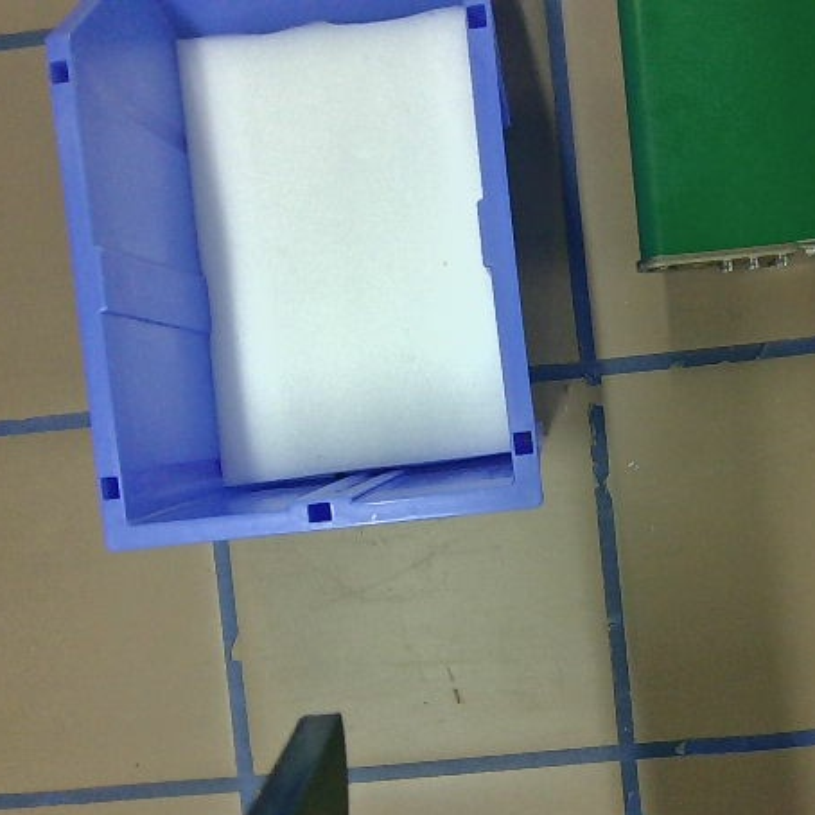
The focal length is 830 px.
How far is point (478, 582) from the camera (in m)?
0.517
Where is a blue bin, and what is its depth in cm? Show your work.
Position in the image: (142, 297)
Opposite edges: (76, 278), (510, 235)
Apparent span = √((510 − 76)² + (278 − 235)²) = 436 px
Actual span ≈ 20.2 cm
Distance = focal length × actual span / apparent span = 830 × 20.2 / 436 = 38.5 cm
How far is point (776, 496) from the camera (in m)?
0.506
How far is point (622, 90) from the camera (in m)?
0.497
